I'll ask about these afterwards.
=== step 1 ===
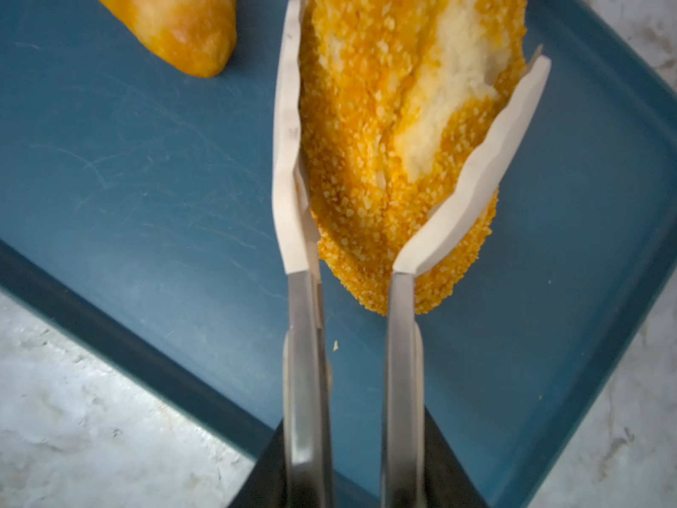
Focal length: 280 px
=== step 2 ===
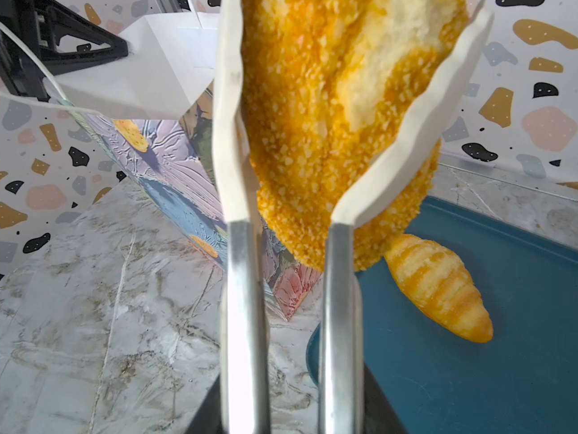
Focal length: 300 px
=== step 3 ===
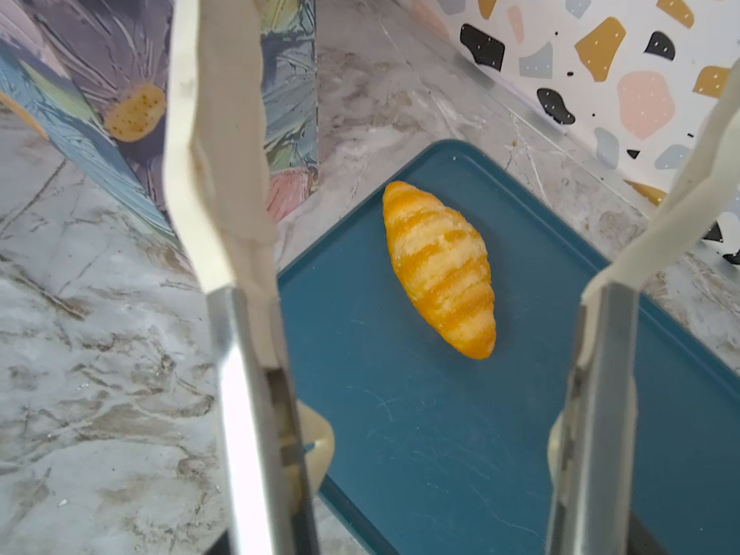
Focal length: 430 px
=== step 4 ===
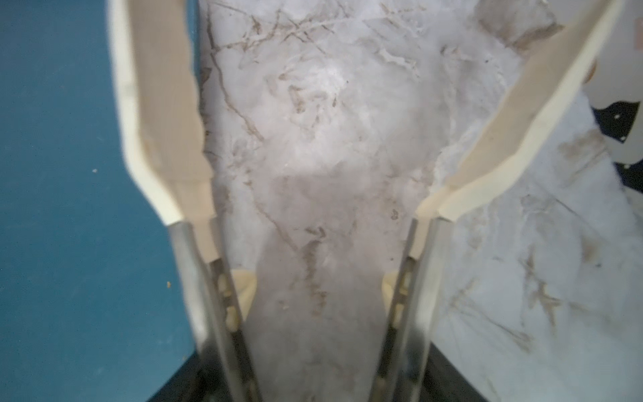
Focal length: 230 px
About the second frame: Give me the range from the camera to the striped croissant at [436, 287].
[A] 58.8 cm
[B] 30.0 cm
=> [B]
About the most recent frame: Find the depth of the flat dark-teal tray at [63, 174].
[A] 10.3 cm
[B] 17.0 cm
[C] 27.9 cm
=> [A]
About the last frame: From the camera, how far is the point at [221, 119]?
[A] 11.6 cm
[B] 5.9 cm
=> [A]
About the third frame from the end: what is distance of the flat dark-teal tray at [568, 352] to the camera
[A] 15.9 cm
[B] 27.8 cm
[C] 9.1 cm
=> [B]
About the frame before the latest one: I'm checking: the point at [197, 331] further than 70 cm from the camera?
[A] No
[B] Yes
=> [A]
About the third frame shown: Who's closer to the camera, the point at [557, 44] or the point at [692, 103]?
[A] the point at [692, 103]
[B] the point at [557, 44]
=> [A]
